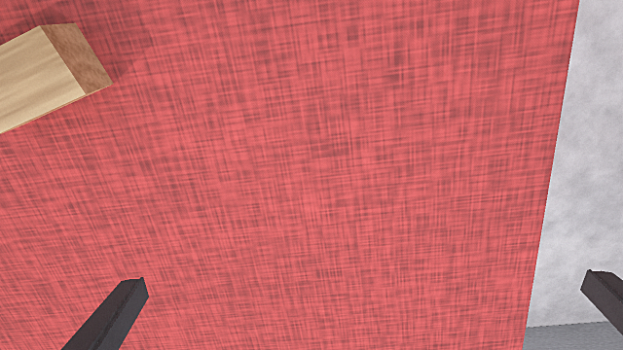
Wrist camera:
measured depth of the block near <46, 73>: 0.149 metres.
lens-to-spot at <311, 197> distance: 0.198 metres.
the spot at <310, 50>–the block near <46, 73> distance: 0.112 metres.
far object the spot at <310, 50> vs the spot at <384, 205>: The spot at <384, 205>.
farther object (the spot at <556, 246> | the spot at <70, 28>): The spot at <556, 246>.
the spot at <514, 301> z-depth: 0.228 metres.
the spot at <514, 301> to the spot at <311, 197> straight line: 0.148 metres.
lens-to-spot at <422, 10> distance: 0.157 metres.
